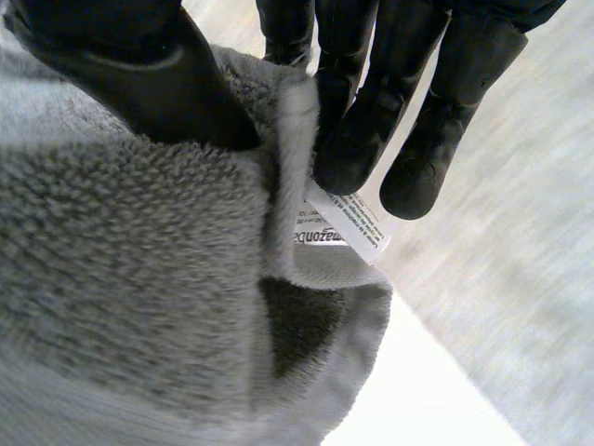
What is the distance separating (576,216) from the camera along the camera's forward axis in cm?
46.9

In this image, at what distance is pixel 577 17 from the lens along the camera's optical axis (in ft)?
1.51

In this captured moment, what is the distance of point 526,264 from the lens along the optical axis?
498 millimetres

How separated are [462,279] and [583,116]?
260 millimetres

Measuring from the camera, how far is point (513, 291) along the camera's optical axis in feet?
1.66

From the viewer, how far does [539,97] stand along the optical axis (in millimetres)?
483

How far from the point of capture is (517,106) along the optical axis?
0.49 metres

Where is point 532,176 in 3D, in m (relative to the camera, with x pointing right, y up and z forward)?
(0.316, 0.063, 0.490)

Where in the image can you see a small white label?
(345, 226)

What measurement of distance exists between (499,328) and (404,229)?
19.0 centimetres

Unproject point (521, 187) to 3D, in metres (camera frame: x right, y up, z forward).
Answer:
(0.306, 0.048, 0.497)

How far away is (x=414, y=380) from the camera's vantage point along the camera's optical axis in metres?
0.43

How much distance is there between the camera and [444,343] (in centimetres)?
55.3

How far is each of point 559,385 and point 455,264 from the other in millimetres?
199

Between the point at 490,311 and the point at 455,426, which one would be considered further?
the point at 490,311

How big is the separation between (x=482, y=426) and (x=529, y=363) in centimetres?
11.4

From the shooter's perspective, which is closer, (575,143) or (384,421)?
(384,421)
